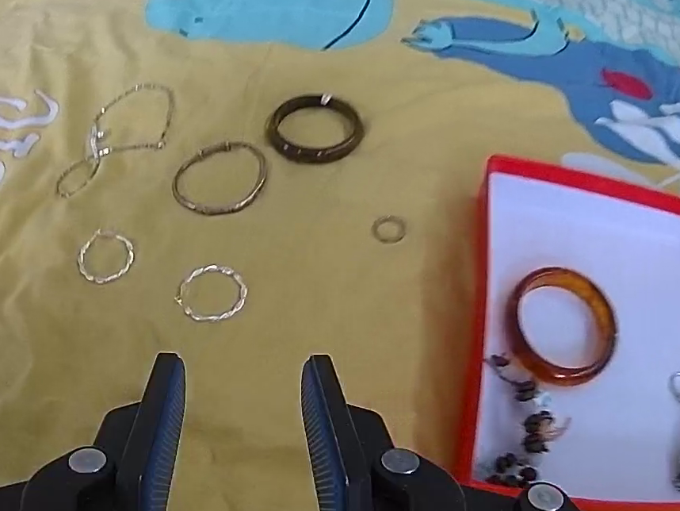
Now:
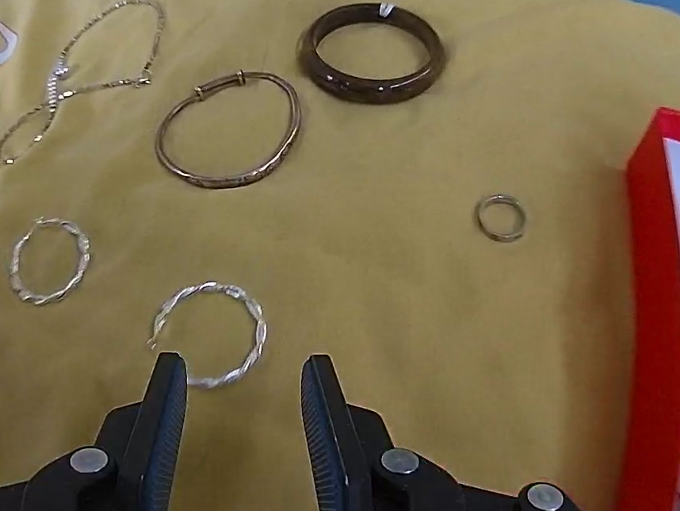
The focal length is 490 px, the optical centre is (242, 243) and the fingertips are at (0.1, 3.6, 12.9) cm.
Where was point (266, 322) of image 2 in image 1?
[246, 286]
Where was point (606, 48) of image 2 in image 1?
[482, 118]
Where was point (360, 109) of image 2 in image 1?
[304, 166]
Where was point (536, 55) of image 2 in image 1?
[427, 127]
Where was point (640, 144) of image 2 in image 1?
[484, 179]
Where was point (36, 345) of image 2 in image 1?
[100, 306]
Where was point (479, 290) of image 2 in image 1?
[372, 271]
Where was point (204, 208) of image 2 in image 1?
[205, 227]
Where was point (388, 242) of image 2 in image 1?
[318, 245]
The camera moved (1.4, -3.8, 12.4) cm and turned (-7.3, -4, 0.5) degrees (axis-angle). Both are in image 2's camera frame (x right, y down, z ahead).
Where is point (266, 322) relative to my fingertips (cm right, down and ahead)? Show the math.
In image 1: (246, 286)
Lens distortion: small
Without the rotation = (246, 286) rotated by (7.3, 4, -0.5) degrees = (280, 223)
Shift in y = 223 - 322 = -99 px
Pixels from centre = 223 - 243 = -20 px
Depth = (focal length · move down - pixels from centre · move ahead) / shift = (490 · (-3.8) - (-20) · 12.4) / (-99) = (-1862 - (-248)) / (-99) = -1614 / (-99) = 16.3 cm
Right of the camera = (x - centre x) · depth / focal length = (266 - 242) · 16.3 / 490 = 0.8 cm
Down from the camera = (y - centre y) · depth / focal length = (322 - 243) · 16.3 / 490 = 2.6 cm
Offset = (right, down, depth) - fingertips = (0.8, 2.6, 16.3) - (0.1, 3.6, 12.9) = (0.7, -1.0, 3.4) cm
Between the fingers? no
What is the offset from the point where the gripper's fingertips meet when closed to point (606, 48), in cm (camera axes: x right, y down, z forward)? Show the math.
In image 1: (482, 118)
Lens distortion: too large to triangulate
Depth ≈ 20.2 cm
Right of the camera ≈ 20.4 cm
Down from the camera ≈ -10.9 cm
Offset = (right, down, depth) - fingertips = (20.4, -10.9, 20.2) - (0.1, 3.6, 12.9) = (20.3, -14.5, 7.3) cm
Between the fingers? no
